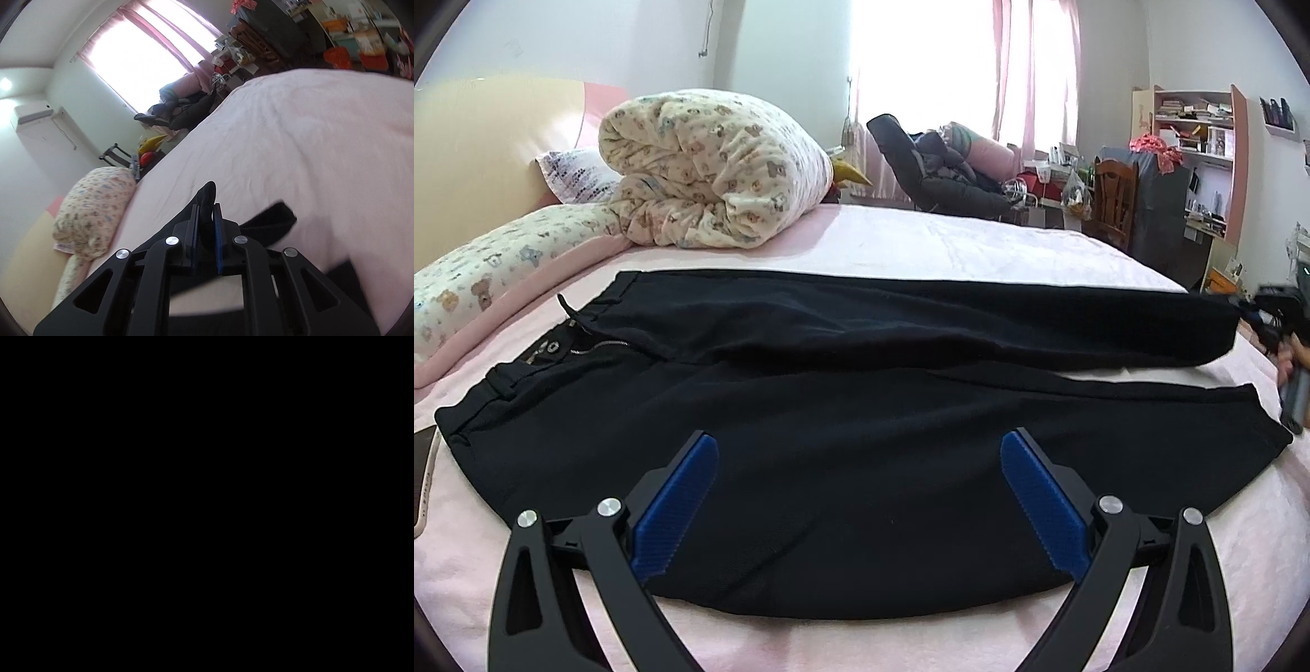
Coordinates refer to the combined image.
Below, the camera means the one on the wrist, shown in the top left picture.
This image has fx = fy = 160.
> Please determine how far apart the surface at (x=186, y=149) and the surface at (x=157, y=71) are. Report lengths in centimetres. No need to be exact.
167 centimetres
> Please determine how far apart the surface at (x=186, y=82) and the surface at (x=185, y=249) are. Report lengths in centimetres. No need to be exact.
161 centimetres
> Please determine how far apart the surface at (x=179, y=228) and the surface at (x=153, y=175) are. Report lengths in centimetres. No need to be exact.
98 centimetres
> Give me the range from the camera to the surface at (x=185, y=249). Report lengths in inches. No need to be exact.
3 inches
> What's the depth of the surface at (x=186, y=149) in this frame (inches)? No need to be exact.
34 inches
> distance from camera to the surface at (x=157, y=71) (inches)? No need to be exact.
73 inches
